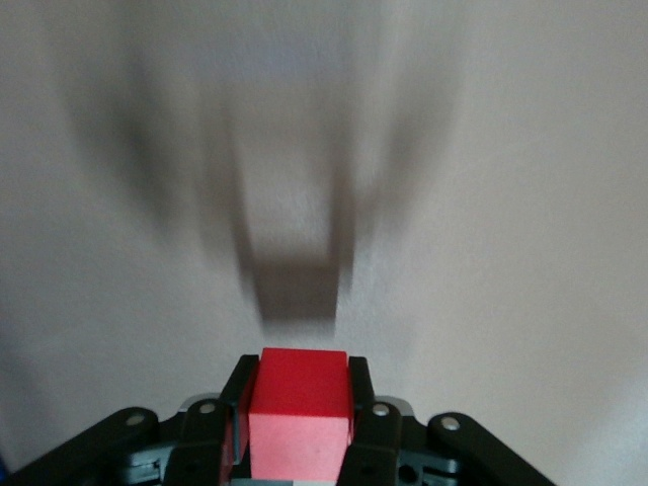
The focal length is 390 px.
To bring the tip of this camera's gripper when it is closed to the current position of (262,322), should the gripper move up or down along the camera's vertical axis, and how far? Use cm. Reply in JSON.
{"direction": "up", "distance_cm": 2.5}

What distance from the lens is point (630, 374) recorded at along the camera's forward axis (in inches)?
8.49

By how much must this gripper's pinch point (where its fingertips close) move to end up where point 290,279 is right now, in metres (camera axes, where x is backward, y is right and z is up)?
(-0.021, -0.007, 0.047)

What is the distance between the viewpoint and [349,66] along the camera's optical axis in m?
0.142

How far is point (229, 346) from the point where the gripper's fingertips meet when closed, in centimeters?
5.7

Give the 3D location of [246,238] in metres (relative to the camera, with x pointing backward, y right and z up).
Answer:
(-0.175, -0.036, 0.004)

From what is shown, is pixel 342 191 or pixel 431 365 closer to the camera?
pixel 342 191

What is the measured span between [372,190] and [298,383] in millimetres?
82

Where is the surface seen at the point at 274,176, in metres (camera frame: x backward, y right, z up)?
(-0.162, -0.021, 0.029)

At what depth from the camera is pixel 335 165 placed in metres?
0.160

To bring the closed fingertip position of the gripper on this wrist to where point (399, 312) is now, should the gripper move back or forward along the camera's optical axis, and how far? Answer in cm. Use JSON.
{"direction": "forward", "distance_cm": 3.0}

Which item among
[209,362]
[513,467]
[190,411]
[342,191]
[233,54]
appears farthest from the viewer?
[209,362]

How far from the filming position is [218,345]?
203 mm

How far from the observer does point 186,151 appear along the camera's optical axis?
15.6cm

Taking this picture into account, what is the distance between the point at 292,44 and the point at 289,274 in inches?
3.80

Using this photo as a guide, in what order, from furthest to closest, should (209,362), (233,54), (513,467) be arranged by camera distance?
(209,362) → (233,54) → (513,467)

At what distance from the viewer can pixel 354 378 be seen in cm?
14.0

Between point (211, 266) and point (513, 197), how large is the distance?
138mm

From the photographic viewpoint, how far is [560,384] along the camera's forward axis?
21.8 centimetres

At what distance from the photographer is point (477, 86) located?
146 millimetres

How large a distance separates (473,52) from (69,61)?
0.146 m

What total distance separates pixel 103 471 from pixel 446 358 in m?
0.164

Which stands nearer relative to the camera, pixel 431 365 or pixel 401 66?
pixel 401 66

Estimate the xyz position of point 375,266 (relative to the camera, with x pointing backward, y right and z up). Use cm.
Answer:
(-18.2, 2.2, -0.9)

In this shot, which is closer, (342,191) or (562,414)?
(342,191)

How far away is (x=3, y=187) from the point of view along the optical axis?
162 millimetres

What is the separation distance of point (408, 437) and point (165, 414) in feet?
0.553
